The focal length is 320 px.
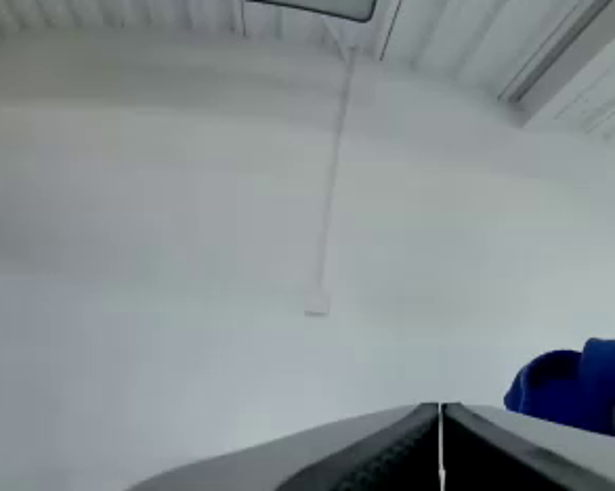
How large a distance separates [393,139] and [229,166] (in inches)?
26.22

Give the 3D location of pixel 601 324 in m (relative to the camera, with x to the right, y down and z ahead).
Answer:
(1.363, 0.402, 1.045)

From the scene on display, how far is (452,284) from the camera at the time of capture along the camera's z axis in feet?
3.696

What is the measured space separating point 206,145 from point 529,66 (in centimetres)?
151.8

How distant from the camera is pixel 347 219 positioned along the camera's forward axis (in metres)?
1.202

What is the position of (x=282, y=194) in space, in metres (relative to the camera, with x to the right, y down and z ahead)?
(-0.096, -0.190, 1.229)

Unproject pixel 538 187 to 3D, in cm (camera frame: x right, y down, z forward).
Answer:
(108.5, -29.7, 123.2)

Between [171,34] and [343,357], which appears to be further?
[171,34]

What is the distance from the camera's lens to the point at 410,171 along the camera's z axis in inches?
49.27

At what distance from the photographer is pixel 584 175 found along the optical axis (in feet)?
4.121

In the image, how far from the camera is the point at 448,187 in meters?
1.231

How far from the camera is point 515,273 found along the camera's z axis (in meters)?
1.128

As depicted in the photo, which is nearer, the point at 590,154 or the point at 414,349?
the point at 414,349

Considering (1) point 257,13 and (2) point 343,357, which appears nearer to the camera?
(2) point 343,357

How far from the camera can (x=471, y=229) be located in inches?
46.50

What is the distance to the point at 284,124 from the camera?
51.27 inches

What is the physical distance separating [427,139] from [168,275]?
45.36 inches

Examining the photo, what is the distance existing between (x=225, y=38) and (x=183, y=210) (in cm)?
84.7

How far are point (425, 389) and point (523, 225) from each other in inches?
33.46

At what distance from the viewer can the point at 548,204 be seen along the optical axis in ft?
3.965

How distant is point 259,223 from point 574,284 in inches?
55.54
